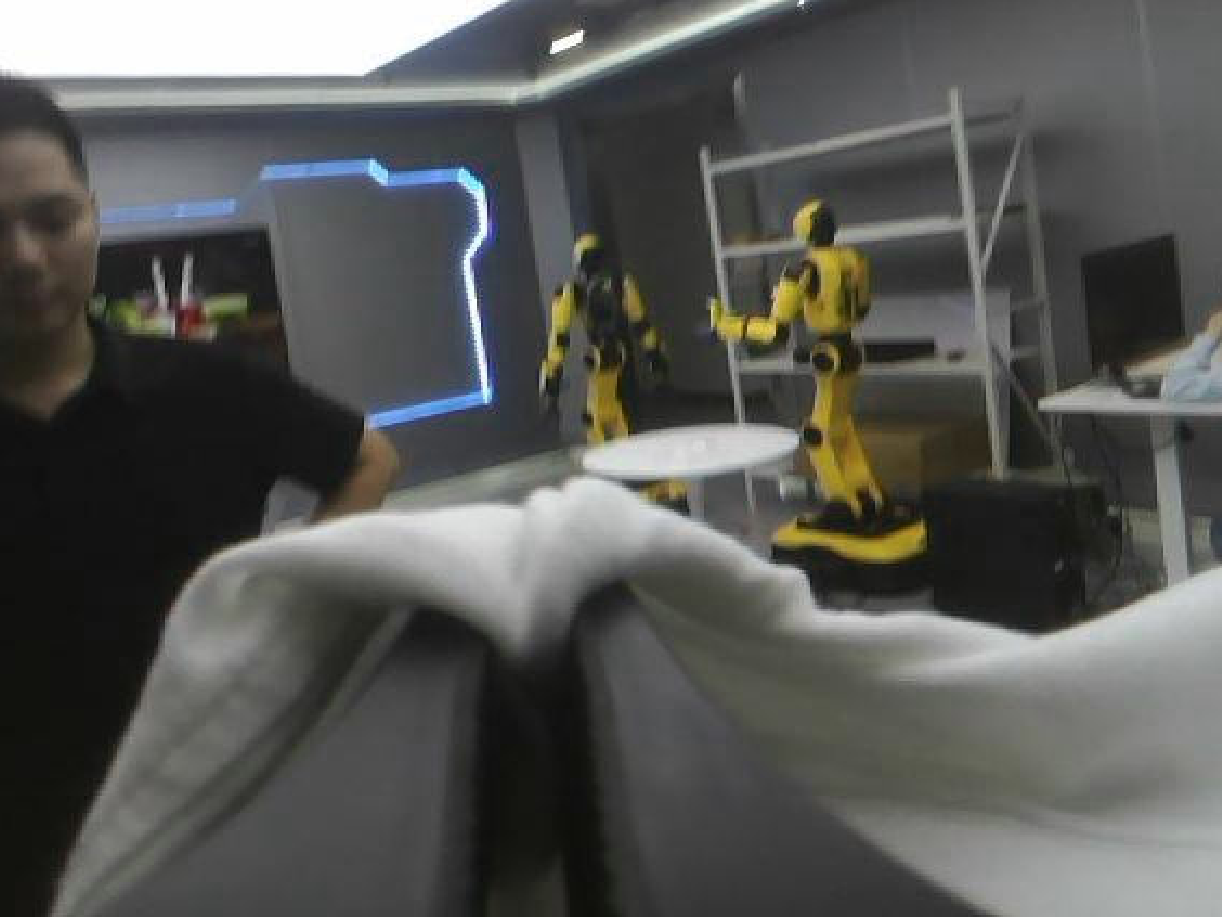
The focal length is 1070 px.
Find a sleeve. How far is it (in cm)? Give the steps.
Pixel: (306, 434)
Endpoints: (264, 470), (312, 388)
Span in pixels = √((312 - 264)² + (470 - 388)²) = 95 px
Physical span ≈ 10.5 cm
Depth = focal length × physical span / span in pixels = 1070 × 10.5 / 95 = 118.3 cm
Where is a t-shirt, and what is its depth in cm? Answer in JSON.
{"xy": [22, 549], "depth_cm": 95.9}
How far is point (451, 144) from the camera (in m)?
5.508
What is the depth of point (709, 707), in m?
0.084
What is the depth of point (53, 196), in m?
0.913
